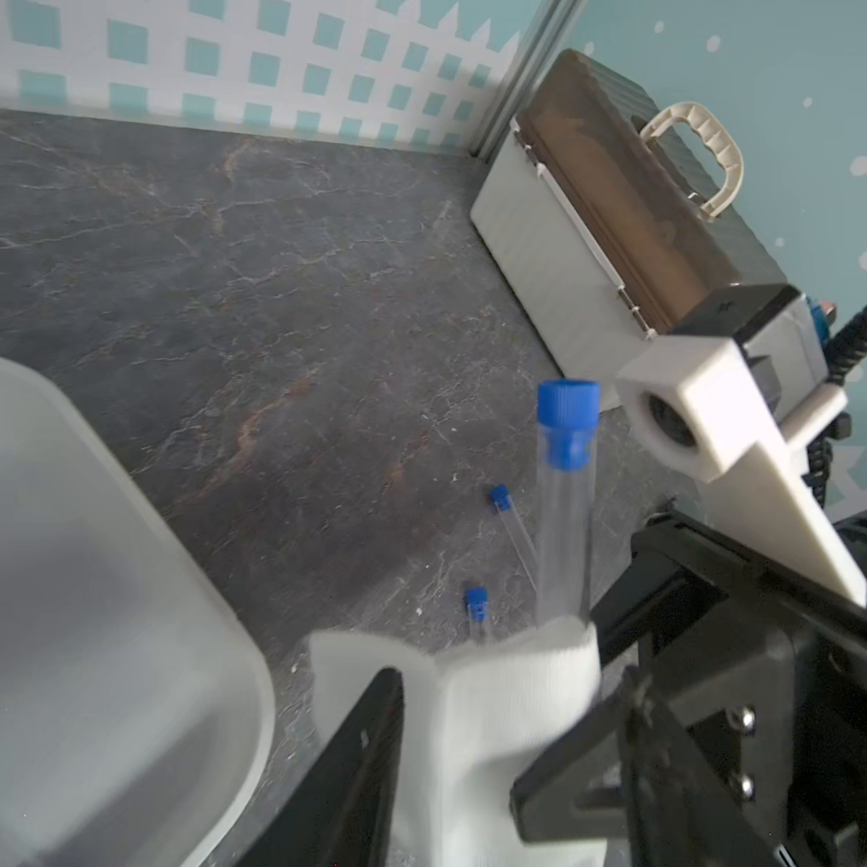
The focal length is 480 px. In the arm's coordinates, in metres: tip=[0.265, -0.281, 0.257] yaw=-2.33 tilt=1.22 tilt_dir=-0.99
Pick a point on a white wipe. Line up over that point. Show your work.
White wipe: at (492, 699)
Where the gripper would land: (434, 722)
Error right in the picture ≈ 0.014 m
Error up in the picture ≈ 0.006 m
Picture right, in the arm's axes = (cos(yaw), sin(yaw)) = (cos(-2.33), sin(-2.33)) = (-0.688, -0.725)
Picture up, in the arm's axes = (-sin(yaw), cos(yaw)) = (0.725, -0.688)
Move = error right × picture right + error up × picture up = 0.014 × (-0.688, -0.725) + 0.006 × (0.725, -0.688) = (-0.005, -0.014) m
Goal = tip + move = (0.265, -0.281) + (-0.005, -0.014) = (0.260, -0.295) m
Length of the move = √((-0.005)² + (-0.014)²) = 0.015 m
Already lined up (within 0.02 m)? 0.015 < 0.02, so yes
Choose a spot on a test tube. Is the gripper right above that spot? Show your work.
Test tube: at (568, 399)
Where the gripper would land: (434, 722)
Error right in the picture ≈ 0.001 m
Error up in the picture ≈ 0.055 m
Picture right, in the arm's axes = (cos(yaw), sin(yaw)) = (cos(-2.33), sin(-2.33)) = (-0.688, -0.725)
Picture up, in the arm's axes = (-sin(yaw), cos(yaw)) = (0.725, -0.688)
Move = error right × picture right + error up × picture up = 0.001 × (-0.688, -0.725) + 0.055 × (0.725, -0.688) = (0.039, -0.039) m
Goal = tip + move = (0.265, -0.281) + (0.039, -0.039) = (0.304, -0.320) m
Length of the move = √(0.039² + (-0.039)²) = 0.055 m
Lined up (within 0.02 m)? 0.055 ≥ 0.02, so no
